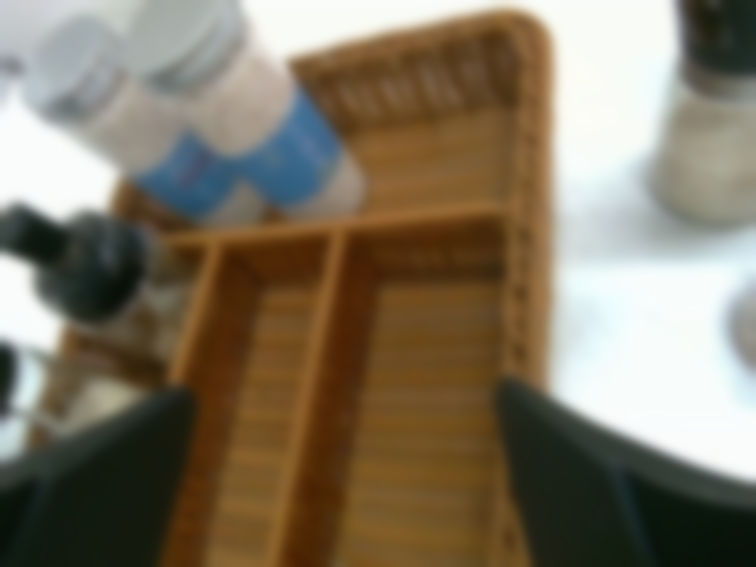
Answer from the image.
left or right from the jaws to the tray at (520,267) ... Right
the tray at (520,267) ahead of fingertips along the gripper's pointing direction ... 8.0 centimetres
